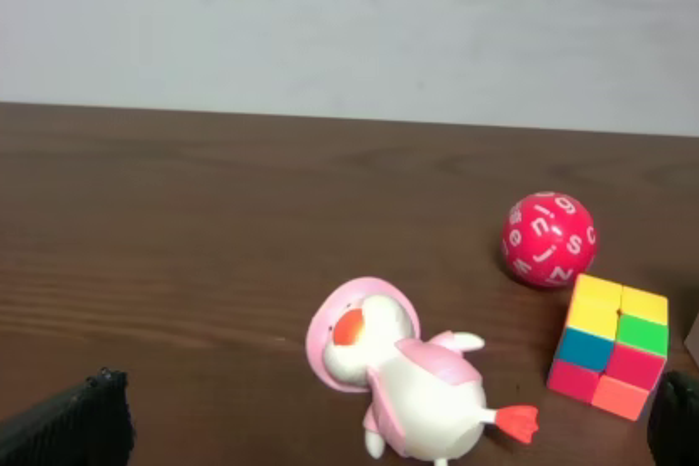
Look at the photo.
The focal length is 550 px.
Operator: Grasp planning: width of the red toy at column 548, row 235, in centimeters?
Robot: 5.8 cm
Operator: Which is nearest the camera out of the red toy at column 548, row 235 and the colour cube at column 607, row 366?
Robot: The nearer one is the colour cube.
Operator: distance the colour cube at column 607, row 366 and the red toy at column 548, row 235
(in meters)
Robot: I'd say 0.093 m.
